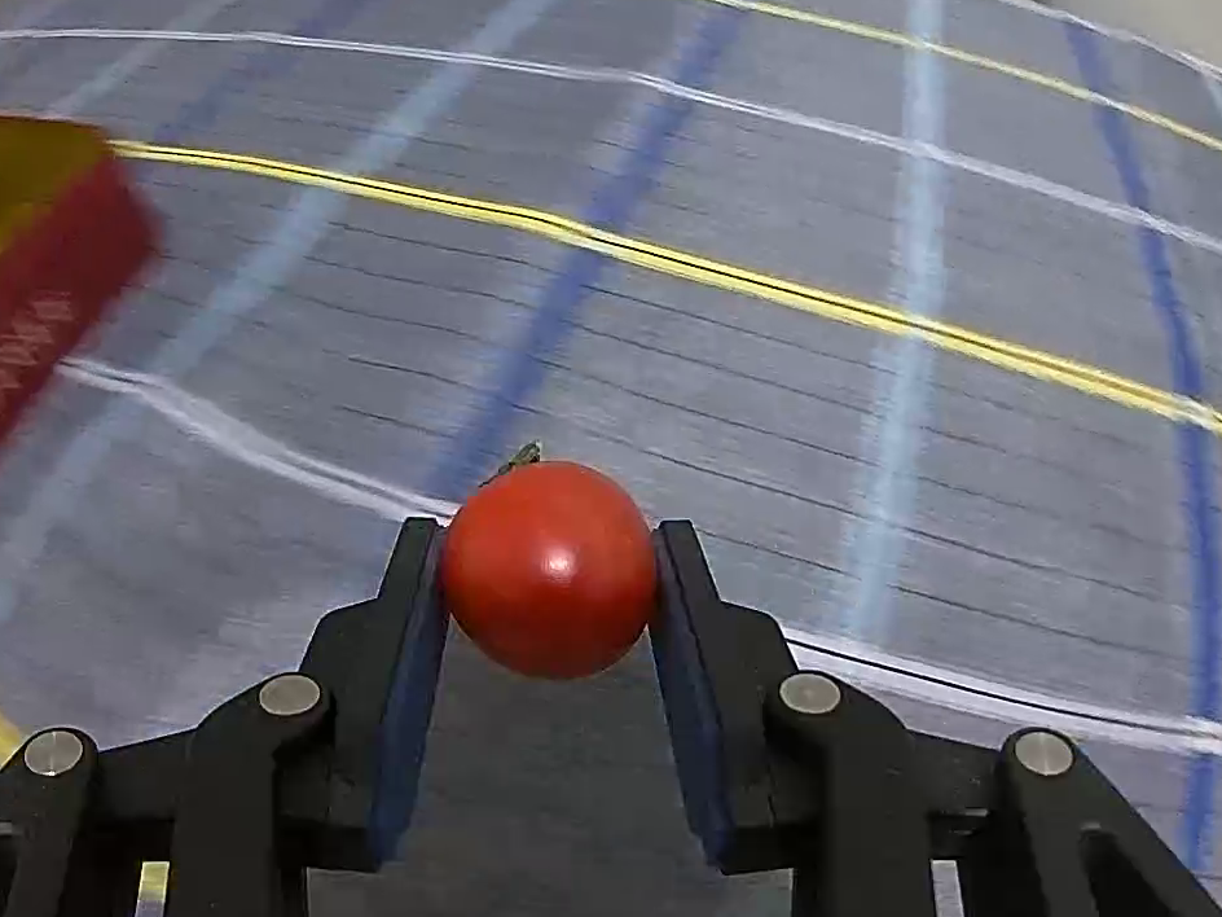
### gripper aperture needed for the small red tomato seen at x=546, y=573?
About 3.0cm.

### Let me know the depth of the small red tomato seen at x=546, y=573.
About 9.9cm.

